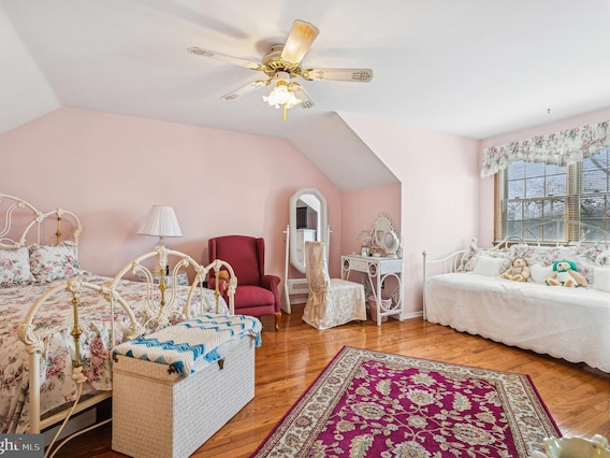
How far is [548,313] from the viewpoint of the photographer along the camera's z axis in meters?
2.80

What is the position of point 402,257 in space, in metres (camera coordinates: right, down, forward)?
(1.19, 0.35, 3.92)

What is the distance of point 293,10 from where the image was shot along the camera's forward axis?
1844 mm

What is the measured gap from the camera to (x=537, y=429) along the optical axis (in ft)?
5.83

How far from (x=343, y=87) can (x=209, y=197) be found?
214 centimetres

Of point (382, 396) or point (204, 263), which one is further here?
point (204, 263)

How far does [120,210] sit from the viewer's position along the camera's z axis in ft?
12.0

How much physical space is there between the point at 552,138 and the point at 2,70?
508 centimetres

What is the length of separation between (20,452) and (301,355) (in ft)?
6.34

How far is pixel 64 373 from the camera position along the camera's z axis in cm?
154

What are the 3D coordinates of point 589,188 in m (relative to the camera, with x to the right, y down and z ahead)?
(3.01, -0.43, 3.35)

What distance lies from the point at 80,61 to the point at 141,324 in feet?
6.64

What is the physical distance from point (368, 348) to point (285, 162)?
272 centimetres

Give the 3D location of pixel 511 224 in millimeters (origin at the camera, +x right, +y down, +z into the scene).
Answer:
(2653, -61, 4081)

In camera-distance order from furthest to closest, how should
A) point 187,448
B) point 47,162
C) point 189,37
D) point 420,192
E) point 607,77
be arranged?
1. point 420,192
2. point 47,162
3. point 607,77
4. point 189,37
5. point 187,448

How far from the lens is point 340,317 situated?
3742 millimetres

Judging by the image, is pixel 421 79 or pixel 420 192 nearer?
pixel 421 79

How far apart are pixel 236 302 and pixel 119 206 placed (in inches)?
68.1

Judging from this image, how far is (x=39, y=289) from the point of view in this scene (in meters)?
2.56

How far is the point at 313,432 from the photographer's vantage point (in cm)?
178

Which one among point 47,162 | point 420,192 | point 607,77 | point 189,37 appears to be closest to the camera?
point 189,37

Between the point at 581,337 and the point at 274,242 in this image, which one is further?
the point at 274,242

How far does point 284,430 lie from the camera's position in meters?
1.81
